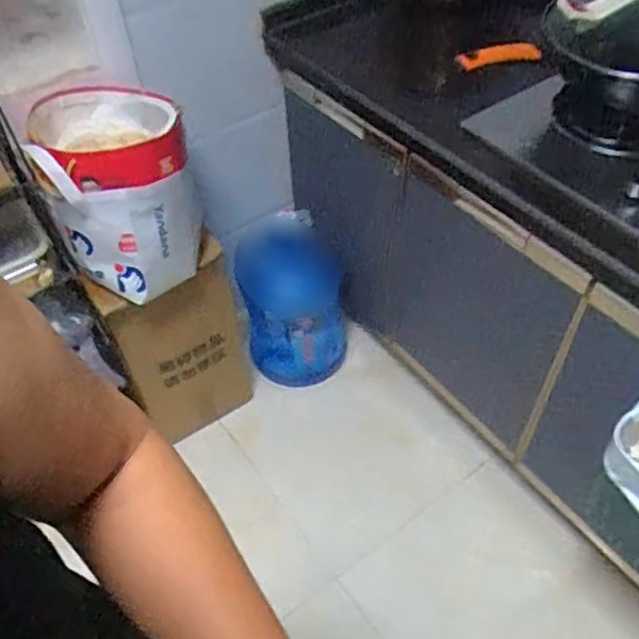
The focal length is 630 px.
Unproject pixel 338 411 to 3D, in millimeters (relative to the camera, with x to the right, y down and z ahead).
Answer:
(47, 233, 1593)

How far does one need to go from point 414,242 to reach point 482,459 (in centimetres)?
52.1

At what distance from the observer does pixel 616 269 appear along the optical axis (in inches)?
33.90

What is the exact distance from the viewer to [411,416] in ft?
5.07

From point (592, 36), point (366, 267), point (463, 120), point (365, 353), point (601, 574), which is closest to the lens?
point (592, 36)

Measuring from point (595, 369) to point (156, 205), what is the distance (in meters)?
0.76

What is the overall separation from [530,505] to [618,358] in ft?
1.59

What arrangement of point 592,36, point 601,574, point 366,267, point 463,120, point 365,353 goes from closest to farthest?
point 592,36 → point 463,120 → point 601,574 → point 366,267 → point 365,353

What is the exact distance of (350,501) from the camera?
1451 mm

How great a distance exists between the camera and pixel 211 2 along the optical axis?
40.90 inches

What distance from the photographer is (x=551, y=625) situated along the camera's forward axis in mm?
1189

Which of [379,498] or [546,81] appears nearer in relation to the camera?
[546,81]

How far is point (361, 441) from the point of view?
1.54 metres

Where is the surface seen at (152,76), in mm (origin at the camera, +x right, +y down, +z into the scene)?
(-361, -526, 1361)

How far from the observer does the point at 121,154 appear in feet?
3.11

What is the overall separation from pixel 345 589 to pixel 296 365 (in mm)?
521

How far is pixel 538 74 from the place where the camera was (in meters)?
0.99

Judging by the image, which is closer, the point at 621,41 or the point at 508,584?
the point at 621,41

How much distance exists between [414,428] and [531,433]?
34.0 cm

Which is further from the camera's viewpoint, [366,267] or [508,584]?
[366,267]

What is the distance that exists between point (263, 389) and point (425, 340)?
456mm

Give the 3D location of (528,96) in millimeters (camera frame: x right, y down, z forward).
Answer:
(353, -376, 1069)

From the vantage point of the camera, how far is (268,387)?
161.5 centimetres
